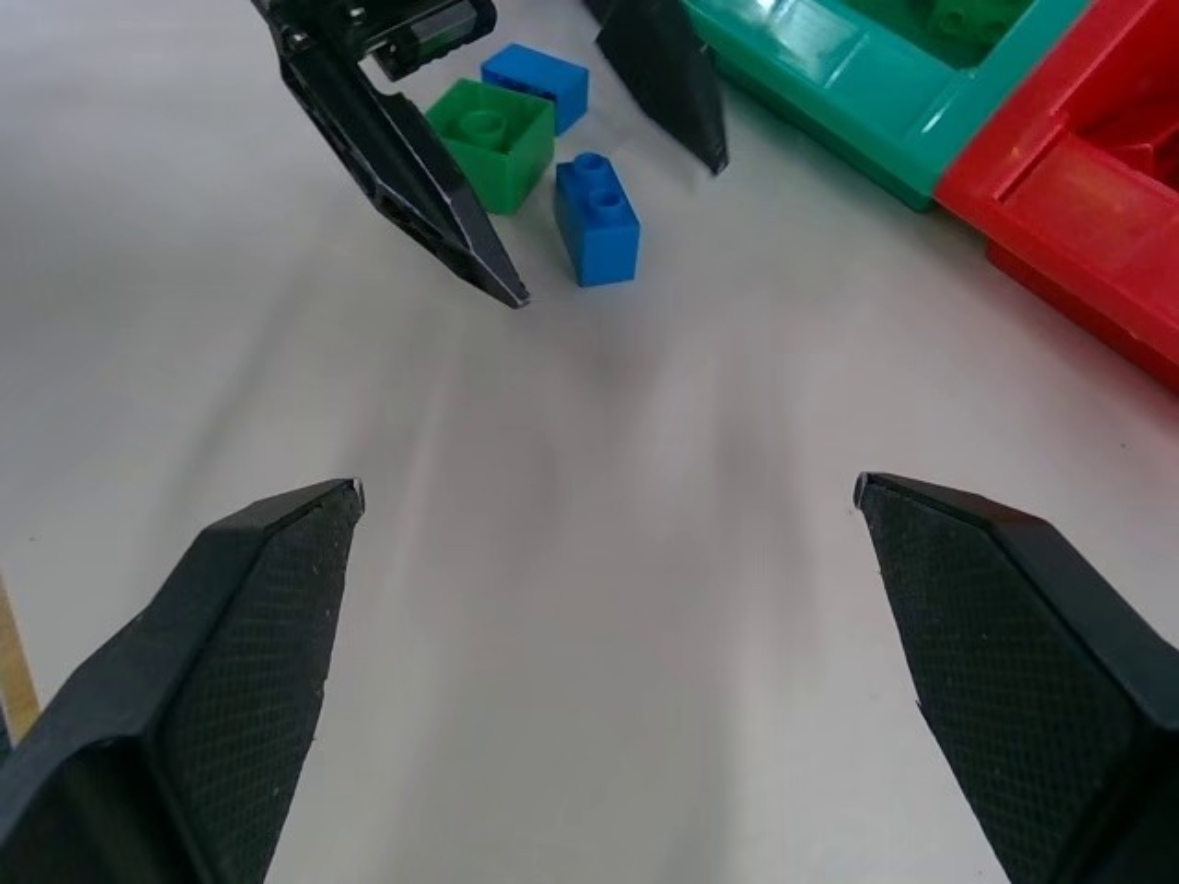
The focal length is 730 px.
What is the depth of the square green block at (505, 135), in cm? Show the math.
Real size ≈ 3.6 cm
Opposite edges: (466, 77), (537, 182)
Apparent size = √((537 - 466)² + (182 - 77)²) = 127 px
Distance = focal length · real size / apparent size = 730 · 3.6 / 127 = 20.7 cm
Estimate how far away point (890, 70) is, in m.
0.192
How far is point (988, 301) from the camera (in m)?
0.205
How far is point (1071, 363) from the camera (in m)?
0.195
